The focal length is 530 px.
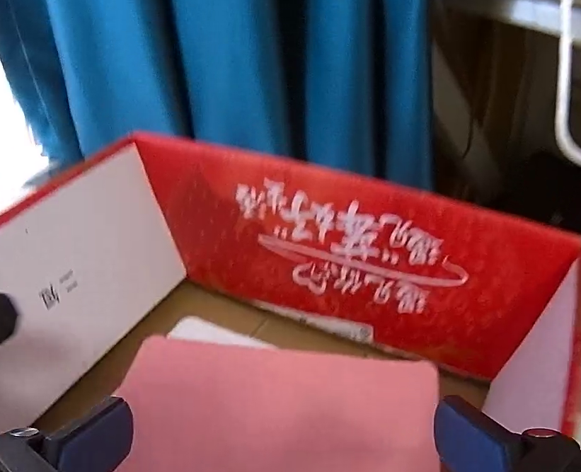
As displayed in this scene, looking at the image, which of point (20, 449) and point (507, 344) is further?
point (507, 344)

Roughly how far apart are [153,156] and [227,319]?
125mm

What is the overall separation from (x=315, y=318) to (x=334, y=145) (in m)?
0.171

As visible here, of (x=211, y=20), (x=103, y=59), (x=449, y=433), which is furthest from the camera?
(x=103, y=59)

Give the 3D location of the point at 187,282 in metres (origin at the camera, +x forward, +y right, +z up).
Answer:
(0.397, -0.079, -0.035)

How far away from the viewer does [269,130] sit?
46.1 centimetres

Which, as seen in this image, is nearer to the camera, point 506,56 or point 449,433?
point 449,433

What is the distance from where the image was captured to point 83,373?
0.313 metres

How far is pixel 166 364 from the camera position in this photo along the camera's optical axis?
0.298m

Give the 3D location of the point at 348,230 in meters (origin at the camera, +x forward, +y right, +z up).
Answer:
(0.308, 0.034, 0.003)

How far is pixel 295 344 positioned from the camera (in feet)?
1.128

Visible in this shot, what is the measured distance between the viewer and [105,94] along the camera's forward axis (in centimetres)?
49.7

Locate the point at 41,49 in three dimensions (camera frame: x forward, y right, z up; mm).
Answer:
(518, -275, 212)

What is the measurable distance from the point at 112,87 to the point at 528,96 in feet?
2.029

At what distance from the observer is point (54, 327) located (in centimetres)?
29.9

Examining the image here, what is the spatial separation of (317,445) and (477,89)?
538 mm

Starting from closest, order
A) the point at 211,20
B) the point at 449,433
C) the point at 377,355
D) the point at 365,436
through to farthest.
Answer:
1. the point at 449,433
2. the point at 365,436
3. the point at 377,355
4. the point at 211,20

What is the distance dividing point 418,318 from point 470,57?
433 millimetres

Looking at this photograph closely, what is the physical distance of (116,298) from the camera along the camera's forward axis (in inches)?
13.46

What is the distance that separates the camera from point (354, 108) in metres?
0.421

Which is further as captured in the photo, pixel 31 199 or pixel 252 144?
pixel 252 144

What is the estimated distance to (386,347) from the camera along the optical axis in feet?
1.094

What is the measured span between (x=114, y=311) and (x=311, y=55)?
0.820ft
